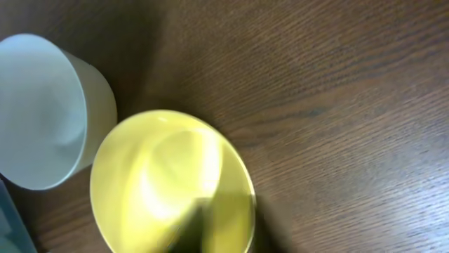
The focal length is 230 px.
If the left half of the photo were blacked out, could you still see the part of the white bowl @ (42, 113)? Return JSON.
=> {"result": "no"}
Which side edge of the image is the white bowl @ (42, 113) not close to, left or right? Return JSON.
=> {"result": "right"}
